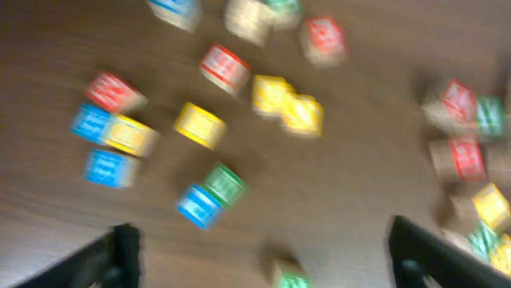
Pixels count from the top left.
<question>Which direction, right or left, must x grow across the image so that the blue-faced cube at (112, 168) gets a larger x than the blue block at (200, 206)?</question>
<answer>left</answer>
<question>Does nudging the blue-faced cube at (112, 168) on its left side, as the camera sees it, move it farther or closer, relative to the blue block at (200, 206)?</question>
<answer>closer</answer>
